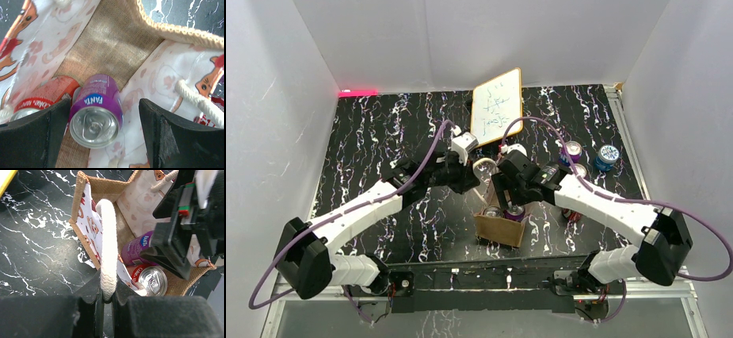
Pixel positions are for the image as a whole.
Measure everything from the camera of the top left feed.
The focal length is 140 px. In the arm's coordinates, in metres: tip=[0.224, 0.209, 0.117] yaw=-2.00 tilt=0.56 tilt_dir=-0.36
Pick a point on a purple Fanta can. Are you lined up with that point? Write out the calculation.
Purple Fanta can: pixel (96, 111)
Spot straight below the gripper: (104, 100)
Error right in the image ≈ -0.008 m
Error up in the image ≈ -0.007 m
Image right, in the arm's axes = (cos(yaw), sin(yaw)) = (cos(-2.00), sin(-2.00)) = (-0.416, -0.909)
Image up, in the arm's axes = (-sin(yaw), cos(yaw)) = (0.909, -0.416)
Move = error right * image right + error up * image up = -0.008 * (-0.416, -0.909) + (-0.007) * (0.909, -0.416) = (-0.003, 0.010) m
New position = tip + move = (0.224, 0.209) + (-0.003, 0.010) = (0.221, 0.219) m
Distance to move = sqrt((-0.003)^2 + 0.010^2) = 0.010 m
Lined up (within 0.02 m)? 0.010 < 0.02, so yes
